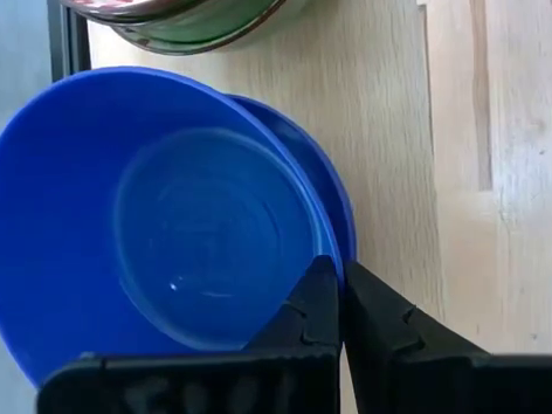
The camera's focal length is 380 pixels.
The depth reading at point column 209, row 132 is 14.5 centimetres.
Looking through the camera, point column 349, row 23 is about 18.1 centimetres away.
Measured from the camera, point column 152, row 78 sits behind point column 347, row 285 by 2.8 centimetres.
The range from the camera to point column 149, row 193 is 16.0 centimetres.
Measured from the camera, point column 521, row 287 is 27.4 centimetres away.
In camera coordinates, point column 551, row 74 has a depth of 26.2 centimetres.
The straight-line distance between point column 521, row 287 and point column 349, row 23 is 23.4 centimetres.
